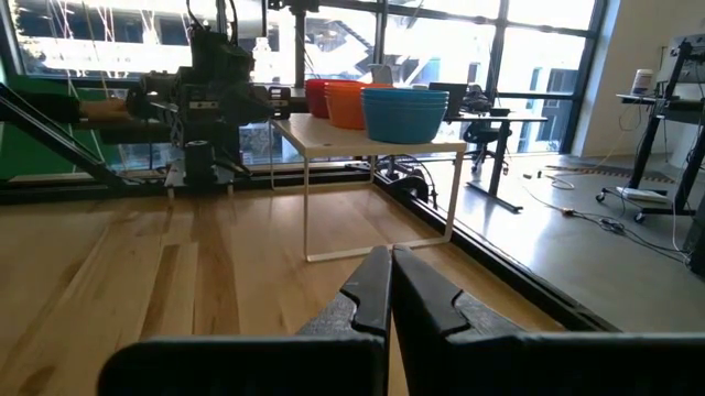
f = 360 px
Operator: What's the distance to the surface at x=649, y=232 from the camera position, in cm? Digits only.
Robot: 254.8
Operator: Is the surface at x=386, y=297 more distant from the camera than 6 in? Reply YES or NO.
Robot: NO
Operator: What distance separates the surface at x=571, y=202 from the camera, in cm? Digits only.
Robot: 305.5
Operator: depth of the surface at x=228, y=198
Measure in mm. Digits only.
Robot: 693
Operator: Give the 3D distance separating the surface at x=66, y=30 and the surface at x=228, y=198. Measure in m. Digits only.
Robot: 2.847
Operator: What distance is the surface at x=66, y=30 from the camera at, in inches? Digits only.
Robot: 100.0
